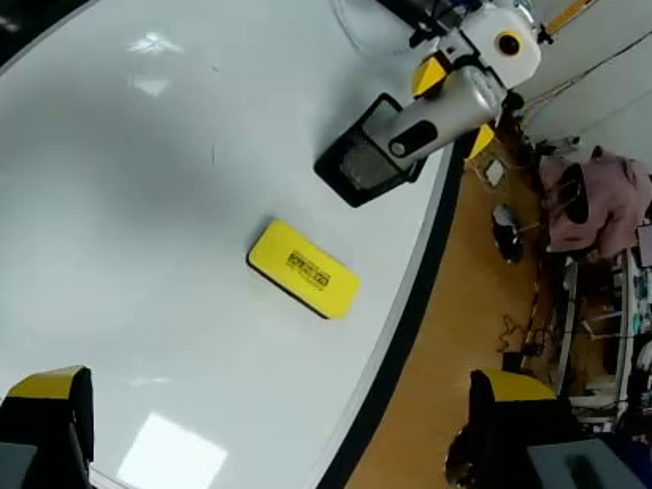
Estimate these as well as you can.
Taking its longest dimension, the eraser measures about 113mm.
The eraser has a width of 54mm.
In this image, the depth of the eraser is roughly 313mm.
